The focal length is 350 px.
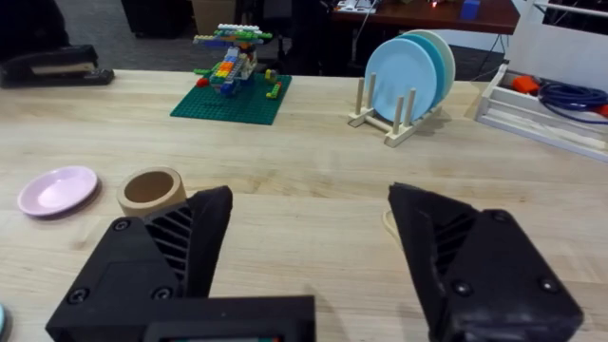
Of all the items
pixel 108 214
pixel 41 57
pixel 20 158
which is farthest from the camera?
pixel 41 57

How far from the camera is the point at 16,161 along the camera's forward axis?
0.447 m

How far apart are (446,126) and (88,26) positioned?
3.083m

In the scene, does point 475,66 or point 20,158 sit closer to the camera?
point 20,158

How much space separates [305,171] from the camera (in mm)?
438

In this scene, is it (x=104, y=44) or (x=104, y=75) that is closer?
(x=104, y=75)

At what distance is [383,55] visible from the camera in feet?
1.606

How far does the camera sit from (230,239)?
1.164 ft

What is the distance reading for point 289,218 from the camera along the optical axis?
377mm

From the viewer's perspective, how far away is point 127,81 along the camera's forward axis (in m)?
0.621

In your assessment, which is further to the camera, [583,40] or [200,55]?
[200,55]

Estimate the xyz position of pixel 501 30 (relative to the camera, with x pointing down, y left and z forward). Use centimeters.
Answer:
(-45.7, -65.1, 117.1)

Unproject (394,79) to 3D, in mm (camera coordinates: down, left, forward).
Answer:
(-123, -122, 491)

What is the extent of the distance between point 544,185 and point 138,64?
7.620 feet

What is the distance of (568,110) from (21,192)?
712mm

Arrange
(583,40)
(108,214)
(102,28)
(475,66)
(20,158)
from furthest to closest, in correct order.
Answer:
1. (102,28)
2. (475,66)
3. (583,40)
4. (20,158)
5. (108,214)

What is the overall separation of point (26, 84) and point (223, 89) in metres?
0.353

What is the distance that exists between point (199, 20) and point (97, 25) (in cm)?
90.2

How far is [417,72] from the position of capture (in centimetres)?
46.5

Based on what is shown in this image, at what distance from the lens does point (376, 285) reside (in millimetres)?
317

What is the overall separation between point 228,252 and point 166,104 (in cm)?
32.3

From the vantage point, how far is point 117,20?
2804 millimetres

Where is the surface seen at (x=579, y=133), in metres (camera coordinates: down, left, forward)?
(-0.046, -0.384, 0.491)
